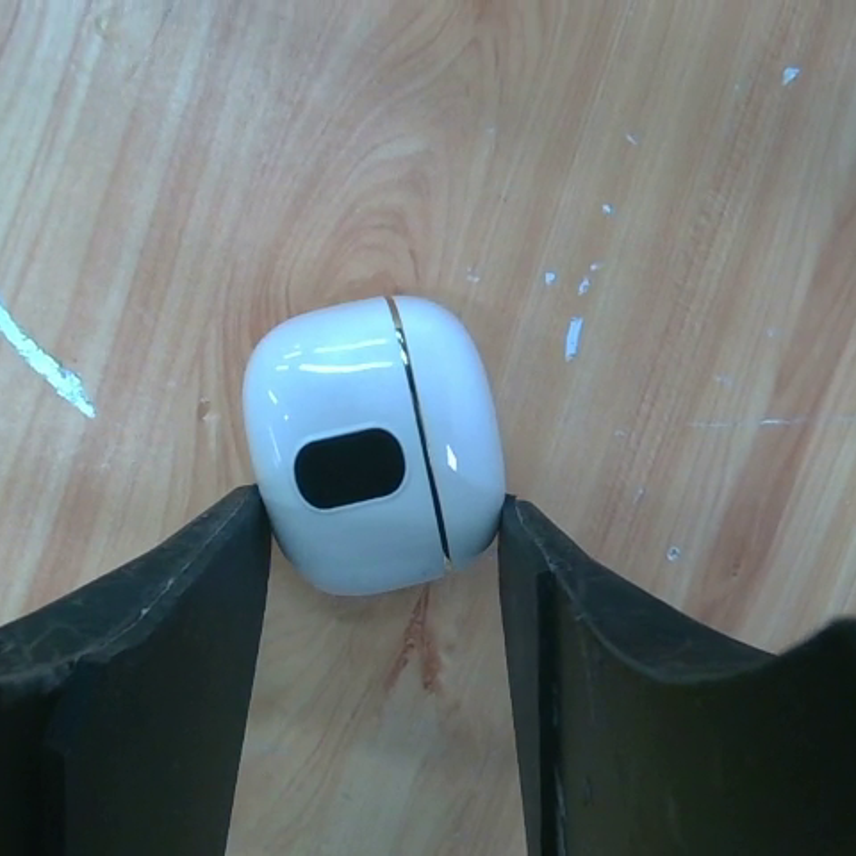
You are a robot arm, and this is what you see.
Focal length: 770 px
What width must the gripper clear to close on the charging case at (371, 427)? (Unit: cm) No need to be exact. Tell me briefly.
It's about 4 cm across.
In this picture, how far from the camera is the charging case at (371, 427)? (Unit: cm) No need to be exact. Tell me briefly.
The charging case at (371, 427) sits about 13 cm away.
